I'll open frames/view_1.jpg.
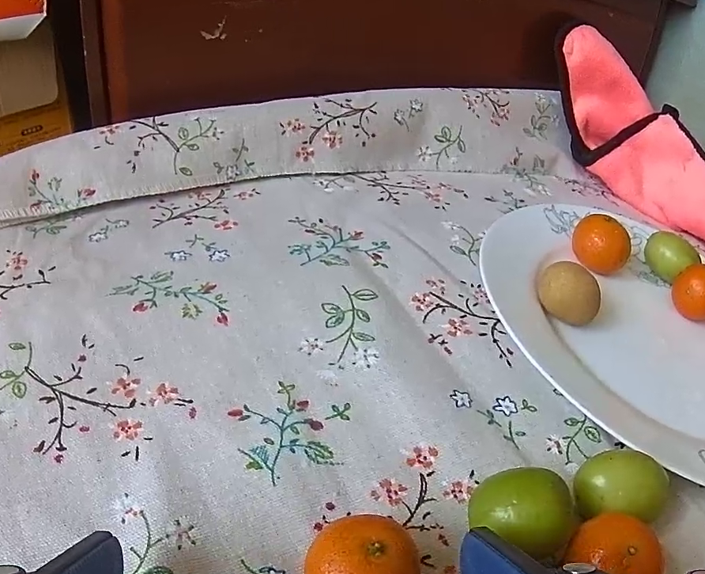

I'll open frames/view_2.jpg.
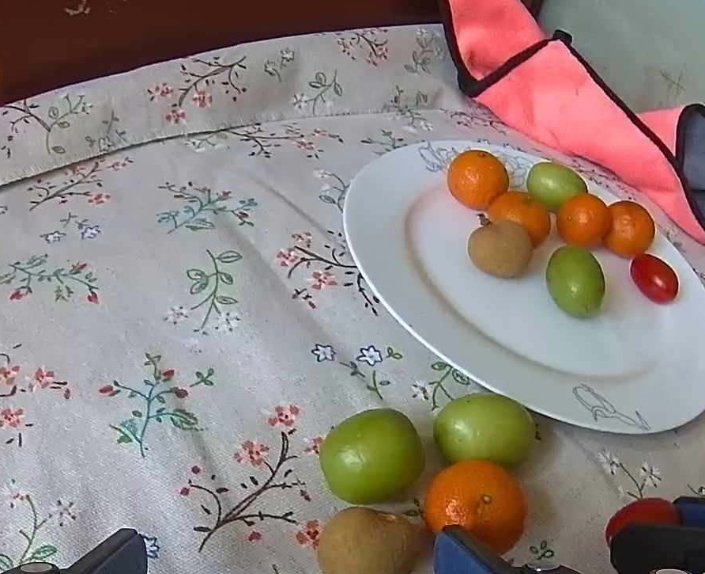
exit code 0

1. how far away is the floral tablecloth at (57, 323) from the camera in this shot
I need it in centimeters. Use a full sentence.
The range from the camera to the floral tablecloth at (57, 323) is 22.0 cm.
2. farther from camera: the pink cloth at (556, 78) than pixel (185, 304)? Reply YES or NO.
YES
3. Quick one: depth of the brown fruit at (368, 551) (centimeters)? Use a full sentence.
By my estimate, the brown fruit at (368, 551) is 14.9 cm from the camera.
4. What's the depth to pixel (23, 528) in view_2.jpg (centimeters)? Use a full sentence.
From the lens, pixel (23, 528) in view_2.jpg is about 15.8 cm away.
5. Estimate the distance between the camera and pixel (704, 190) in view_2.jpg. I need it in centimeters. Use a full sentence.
The distance from the camera to pixel (704, 190) in view_2.jpg is 38.1 cm.
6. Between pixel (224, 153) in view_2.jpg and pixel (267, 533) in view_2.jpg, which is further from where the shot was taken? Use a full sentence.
Between pixel (267, 533) in view_2.jpg and pixel (224, 153) in view_2.jpg, the greater distance from the camera belongs to pixel (224, 153) in view_2.jpg.
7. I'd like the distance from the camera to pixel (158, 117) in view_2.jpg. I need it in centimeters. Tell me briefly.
Pixel (158, 117) in view_2.jpg sits 32.0 cm from the camera.
